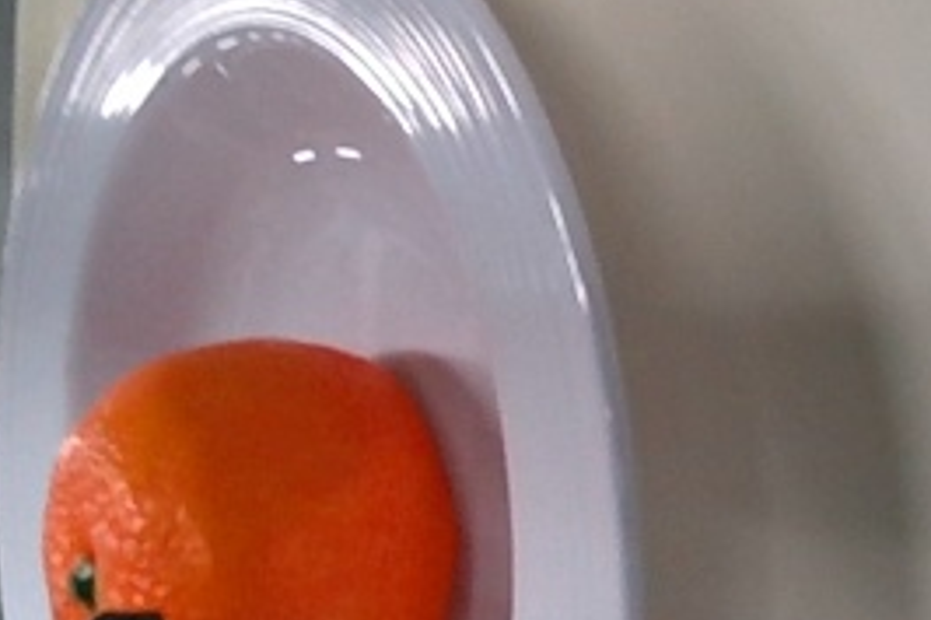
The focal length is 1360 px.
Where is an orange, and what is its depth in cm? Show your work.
Pixel: (250, 492)
Opposite edges: (51, 592), (448, 492)
Size in pixels = sqrt((448 - 51)^2 + (592 - 492)^2) = 409 px
Real size ≈ 6.6 cm
Distance from the camera = focal length * real size / size in pixels = 1360 * 6.6 / 409 = 21.9 cm
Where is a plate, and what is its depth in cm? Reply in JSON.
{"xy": [288, 141], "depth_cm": 27.2}
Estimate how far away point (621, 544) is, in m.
0.159
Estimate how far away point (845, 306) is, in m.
0.181
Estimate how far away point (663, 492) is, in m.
0.205
